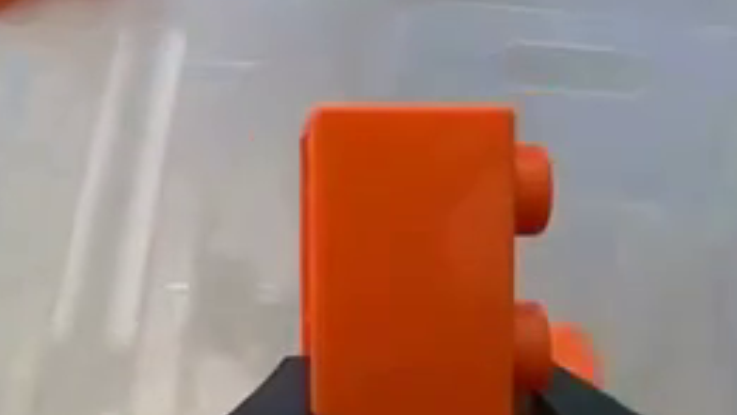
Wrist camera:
please estimate depth for the long orange studded plastic brick at pixel (416,413)
Answer in cm. Number only. Answer: 8.7
Taking depth into account, what's the distance between the surface at (382,207) and the surface at (707,295)? Answer in cm. Number only. Answer: 28.2
Give me the depth of the surface at (184,235). Answer in cm. Number only. Answer: 33.7
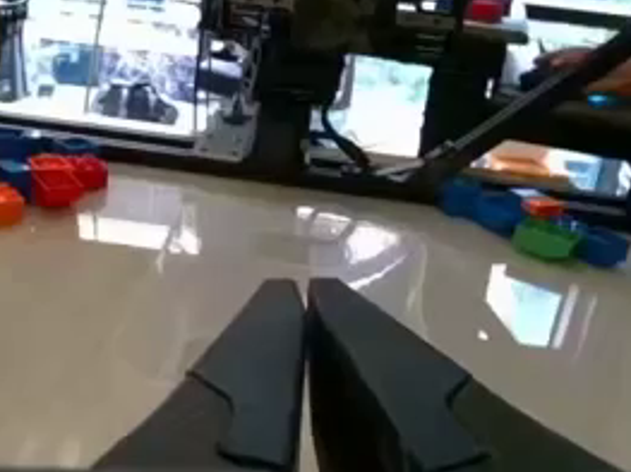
please estimate depth for the surface at (277,188)
Answer in cm. Number only. Answer: 74.8
Taking depth into account, what's the distance between the surface at (315,195) and the surface at (113,358)? Answer in cm. Number only. Answer: 34.9
Give me the depth of the surface at (109,92). Answer in cm. Number only. Answer: 336.3
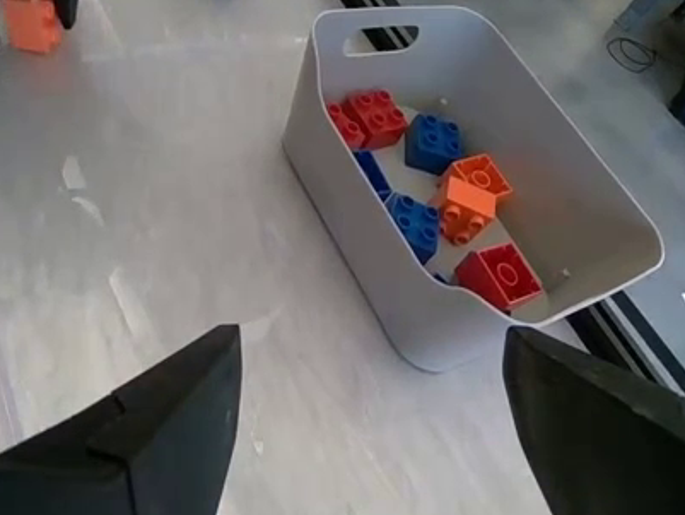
please estimate depth for the white bin at pixel (574,209)
Answer in cm. Number only. Answer: 33.5
Taking depth into account, what's the distance between the surface at (624,413) and the white bin at pixel (574,209)? Answer in cm. Number only. Answer: 28.7
Give me the depth of the surface at (263,93). Answer in cm. Number only. Answer: 36.7
